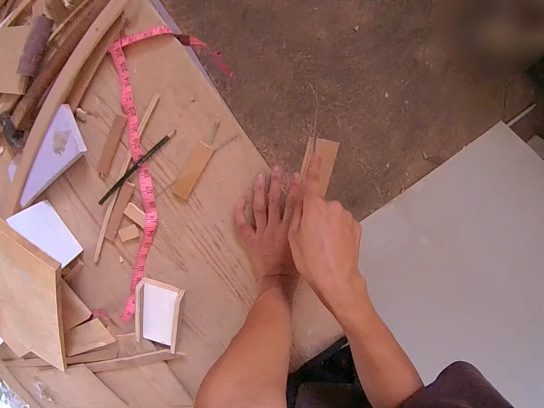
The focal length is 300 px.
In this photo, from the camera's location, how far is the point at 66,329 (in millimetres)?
473

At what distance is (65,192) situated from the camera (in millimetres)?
436

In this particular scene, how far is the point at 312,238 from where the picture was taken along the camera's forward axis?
0.317m

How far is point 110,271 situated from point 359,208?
0.964 m

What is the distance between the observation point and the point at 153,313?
19.04 inches

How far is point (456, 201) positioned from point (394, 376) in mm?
1014

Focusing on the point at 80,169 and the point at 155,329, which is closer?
the point at 80,169

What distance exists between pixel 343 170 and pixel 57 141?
995 millimetres

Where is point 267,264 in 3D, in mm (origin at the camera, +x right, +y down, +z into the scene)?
(-7, 88, 435)

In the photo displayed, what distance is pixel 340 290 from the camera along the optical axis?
29.6 centimetres

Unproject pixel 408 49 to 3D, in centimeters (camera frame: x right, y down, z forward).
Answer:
(54.9, -64.4, 103.2)

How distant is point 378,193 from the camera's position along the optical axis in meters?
1.178

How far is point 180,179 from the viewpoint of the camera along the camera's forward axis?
438 millimetres

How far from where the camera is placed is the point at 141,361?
515 mm

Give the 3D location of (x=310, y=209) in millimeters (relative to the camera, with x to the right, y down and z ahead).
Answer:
(43, 6, 329)

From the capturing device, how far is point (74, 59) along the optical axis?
13.22 inches

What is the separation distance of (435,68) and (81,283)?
4.537 ft

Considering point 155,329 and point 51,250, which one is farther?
point 155,329

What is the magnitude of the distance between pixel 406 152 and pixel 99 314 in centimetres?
118.1

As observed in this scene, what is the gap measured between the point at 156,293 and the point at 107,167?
0.223m
